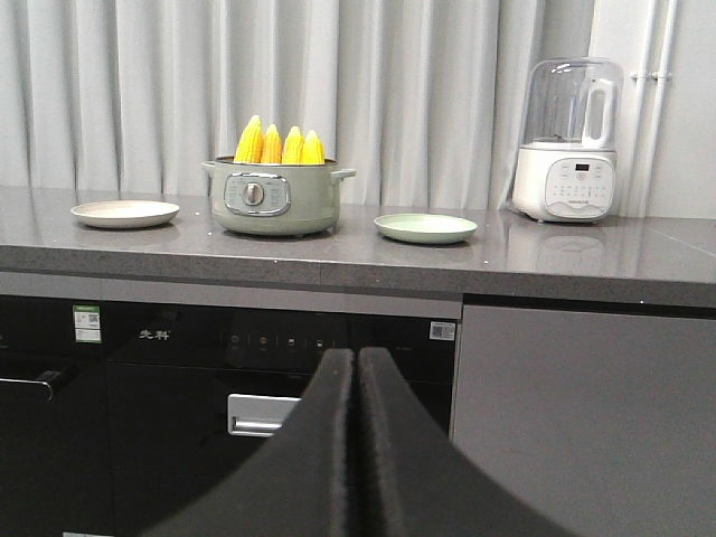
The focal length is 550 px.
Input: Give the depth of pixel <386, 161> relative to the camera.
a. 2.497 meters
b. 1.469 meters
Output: b
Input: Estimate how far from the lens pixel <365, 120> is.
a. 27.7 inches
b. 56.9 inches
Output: b
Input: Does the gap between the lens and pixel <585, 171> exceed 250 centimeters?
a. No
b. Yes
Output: a
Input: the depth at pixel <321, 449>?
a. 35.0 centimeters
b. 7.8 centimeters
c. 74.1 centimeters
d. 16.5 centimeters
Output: b
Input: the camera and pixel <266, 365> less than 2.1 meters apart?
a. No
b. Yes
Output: b
